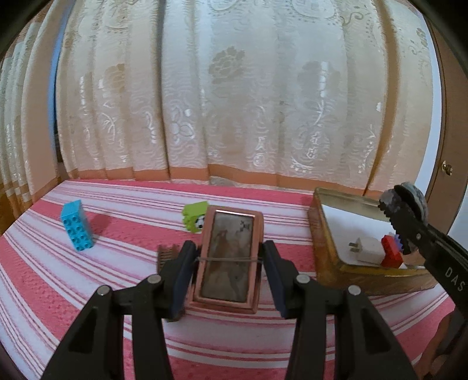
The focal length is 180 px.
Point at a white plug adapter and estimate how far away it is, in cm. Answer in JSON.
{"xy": [366, 248], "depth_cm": 19.4}
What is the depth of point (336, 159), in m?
0.349
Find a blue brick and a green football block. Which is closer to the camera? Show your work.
Blue brick: pixel (76, 226), depth ~ 17.4 cm
Green football block: pixel (193, 218), depth ~ 24.6 cm
Comparison: 17.4 < 24.6
Closer to the camera: blue brick
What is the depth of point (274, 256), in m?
0.097
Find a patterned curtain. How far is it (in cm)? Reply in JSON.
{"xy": [234, 102], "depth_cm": 31.6}
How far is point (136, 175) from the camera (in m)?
0.394
